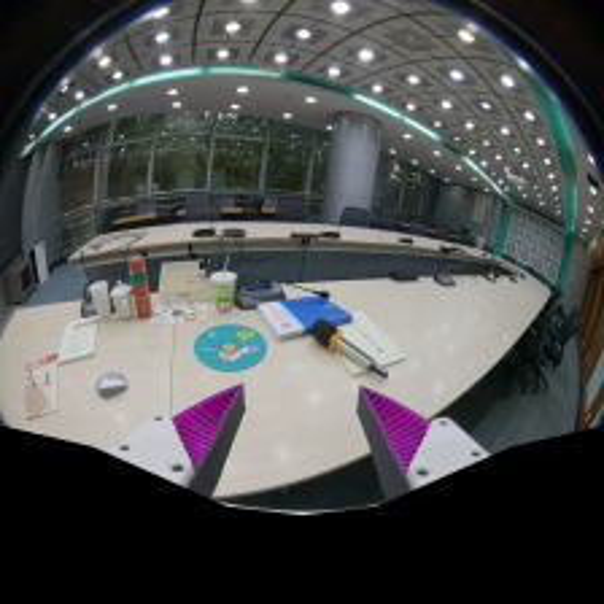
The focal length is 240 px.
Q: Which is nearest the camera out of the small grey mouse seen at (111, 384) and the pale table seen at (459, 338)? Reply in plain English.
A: Closer: the small grey mouse
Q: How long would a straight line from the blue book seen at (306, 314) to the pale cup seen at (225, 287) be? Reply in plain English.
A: About 30.0 centimeters, straight-line.
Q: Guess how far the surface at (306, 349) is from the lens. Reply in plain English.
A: I'd estimate 70.6 centimeters.
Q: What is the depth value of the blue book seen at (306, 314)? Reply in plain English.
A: It's roughly 84.5 centimeters from the lens.
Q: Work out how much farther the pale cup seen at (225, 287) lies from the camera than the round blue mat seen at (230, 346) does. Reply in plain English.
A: The pale cup seen at (225, 287) is farther by 10.5 centimeters.
